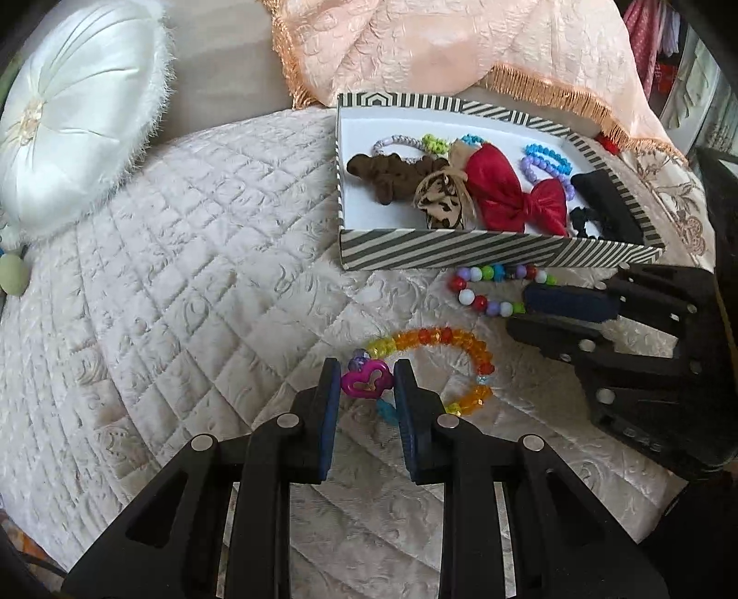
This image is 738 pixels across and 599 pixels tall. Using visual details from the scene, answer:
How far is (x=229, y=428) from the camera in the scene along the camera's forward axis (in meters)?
0.12

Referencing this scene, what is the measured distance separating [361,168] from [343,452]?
184mm

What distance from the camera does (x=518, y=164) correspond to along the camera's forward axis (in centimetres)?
25.3

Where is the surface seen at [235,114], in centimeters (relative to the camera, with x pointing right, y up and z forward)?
(-20.7, 30.0, 34.5)

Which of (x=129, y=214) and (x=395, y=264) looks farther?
(x=129, y=214)

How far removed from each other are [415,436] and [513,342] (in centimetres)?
10.8

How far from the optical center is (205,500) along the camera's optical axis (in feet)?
0.15

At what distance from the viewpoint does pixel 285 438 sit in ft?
0.23

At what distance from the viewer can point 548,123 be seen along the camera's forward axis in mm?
273

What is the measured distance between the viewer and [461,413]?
13.0 centimetres

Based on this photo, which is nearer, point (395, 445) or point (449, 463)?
point (449, 463)

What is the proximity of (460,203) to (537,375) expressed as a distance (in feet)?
0.38

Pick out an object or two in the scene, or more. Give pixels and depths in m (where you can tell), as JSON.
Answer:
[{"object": "white round cushion", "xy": [79, 120]}, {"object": "rainbow bead bracelet", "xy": [443, 339]}, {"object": "peach fringed cloth", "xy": [461, 46]}, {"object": "striped box", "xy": [461, 249], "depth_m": 0.161}, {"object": "quilted bed", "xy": [185, 286], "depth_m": 0.172}]

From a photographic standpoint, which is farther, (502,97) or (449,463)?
(502,97)

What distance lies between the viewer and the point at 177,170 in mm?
250

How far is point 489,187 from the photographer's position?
0.598 feet

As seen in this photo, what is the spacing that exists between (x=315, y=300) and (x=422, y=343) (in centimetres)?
6.6

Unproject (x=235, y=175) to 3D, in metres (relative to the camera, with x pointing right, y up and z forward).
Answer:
(-0.127, 0.123, 0.237)
